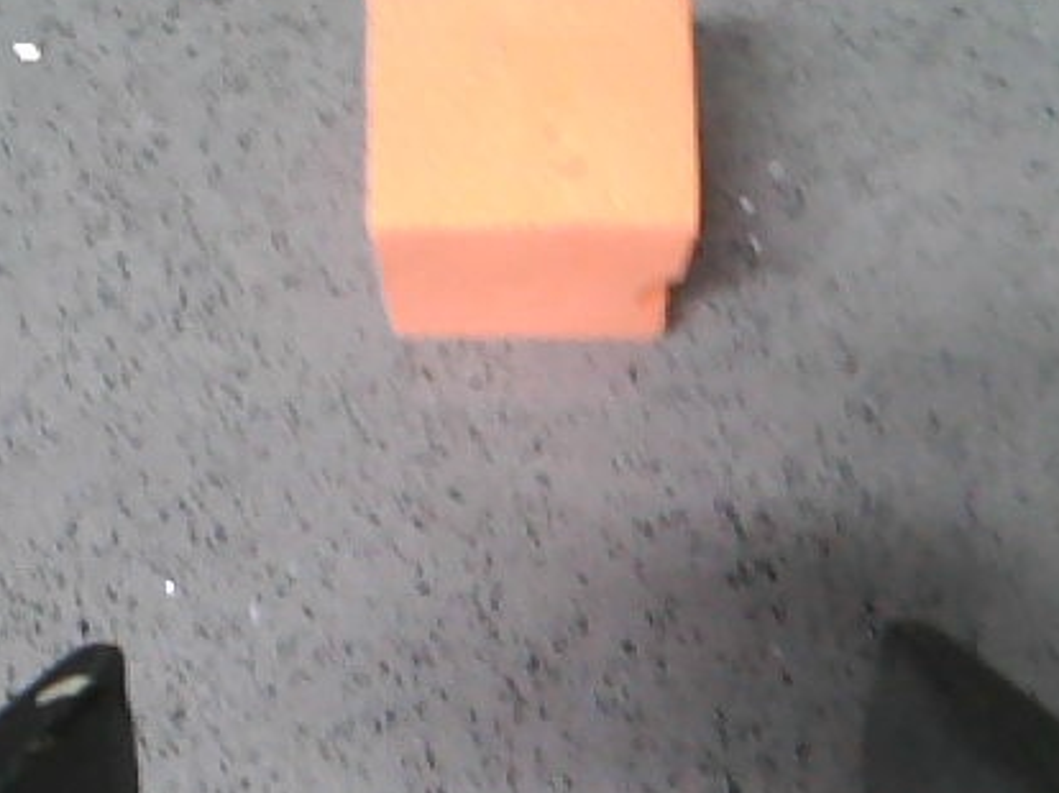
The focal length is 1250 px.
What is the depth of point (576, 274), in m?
0.232
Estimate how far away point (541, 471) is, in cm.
25.8
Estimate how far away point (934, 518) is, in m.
0.255
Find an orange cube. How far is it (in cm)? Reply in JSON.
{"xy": [533, 170], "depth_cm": 21.4}
